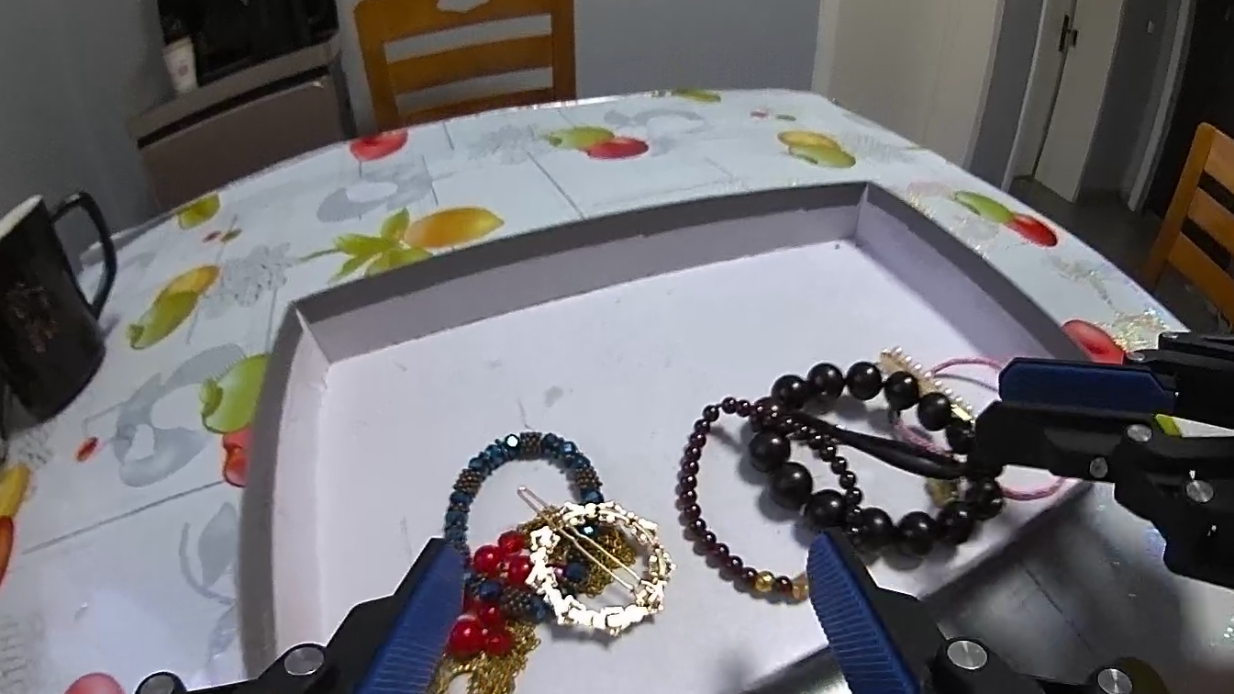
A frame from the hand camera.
In this photo, of the round gold hair clip @ (572, 523) and the apple @ (624, 146), the more distant one is the apple.
The round gold hair clip @ (572, 523) is roughly 4.0 cm across.
In camera coordinates, the white shallow tray @ (598, 333) has a depth of 23.4 cm.
